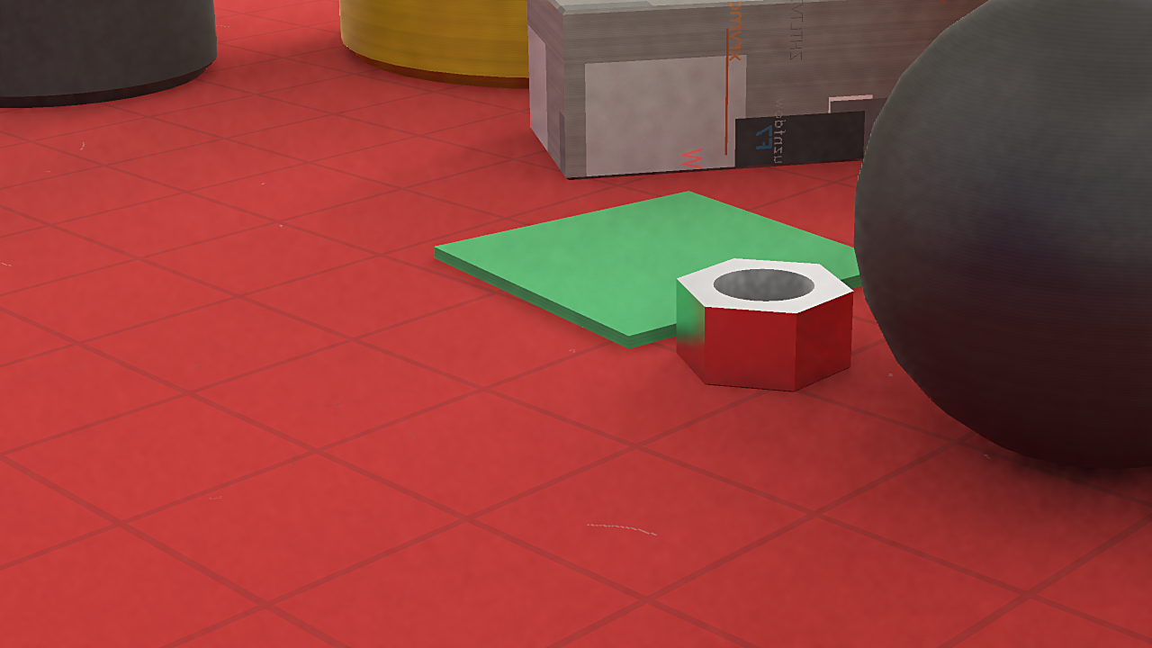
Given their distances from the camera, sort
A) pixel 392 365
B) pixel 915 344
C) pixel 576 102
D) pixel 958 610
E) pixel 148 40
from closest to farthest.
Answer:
1. pixel 958 610
2. pixel 915 344
3. pixel 392 365
4. pixel 576 102
5. pixel 148 40

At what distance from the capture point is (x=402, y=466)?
10.92 inches

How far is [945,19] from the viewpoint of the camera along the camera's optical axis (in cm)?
42.7

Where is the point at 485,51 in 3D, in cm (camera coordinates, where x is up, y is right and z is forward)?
(7.4, -2.4, 50.7)

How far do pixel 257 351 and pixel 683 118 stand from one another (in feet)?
0.449

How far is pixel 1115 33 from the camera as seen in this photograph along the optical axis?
0.241 metres

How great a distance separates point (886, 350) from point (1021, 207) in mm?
84

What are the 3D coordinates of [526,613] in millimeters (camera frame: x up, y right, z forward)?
(-36, -6, 235)

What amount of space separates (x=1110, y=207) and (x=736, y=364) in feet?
0.273

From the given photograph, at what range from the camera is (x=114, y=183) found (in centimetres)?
42.8

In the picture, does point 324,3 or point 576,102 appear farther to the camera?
point 324,3

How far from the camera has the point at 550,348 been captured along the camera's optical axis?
0.323m

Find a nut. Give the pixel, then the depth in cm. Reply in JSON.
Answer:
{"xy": [764, 329], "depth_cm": 30.0}

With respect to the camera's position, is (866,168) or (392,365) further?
(392,365)

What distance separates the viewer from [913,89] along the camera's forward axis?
0.842 feet

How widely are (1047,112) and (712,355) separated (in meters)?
0.082

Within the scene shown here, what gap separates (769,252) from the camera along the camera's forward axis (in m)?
0.364

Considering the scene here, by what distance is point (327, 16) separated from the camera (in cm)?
61.6
